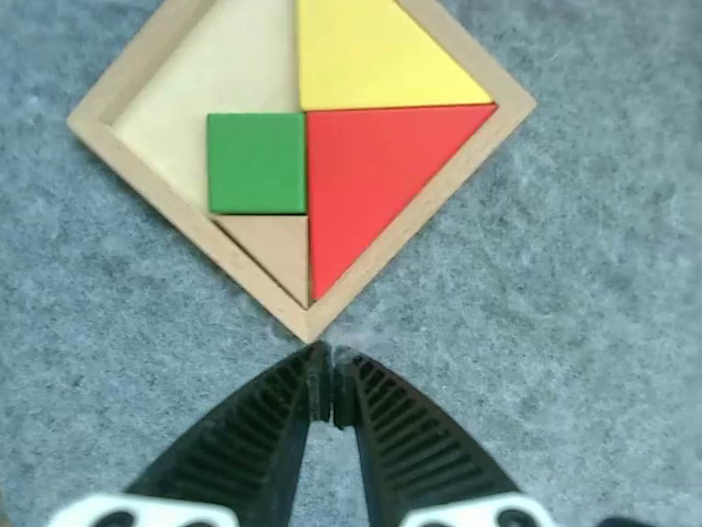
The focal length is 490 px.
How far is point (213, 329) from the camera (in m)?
0.20
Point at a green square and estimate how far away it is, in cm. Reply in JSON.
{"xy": [256, 163], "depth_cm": 17.7}
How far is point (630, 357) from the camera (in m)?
0.19
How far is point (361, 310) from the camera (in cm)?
19.3
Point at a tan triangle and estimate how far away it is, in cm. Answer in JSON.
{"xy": [275, 246], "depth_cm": 18.3}
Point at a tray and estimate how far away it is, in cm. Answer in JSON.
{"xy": [165, 204], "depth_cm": 18.1}
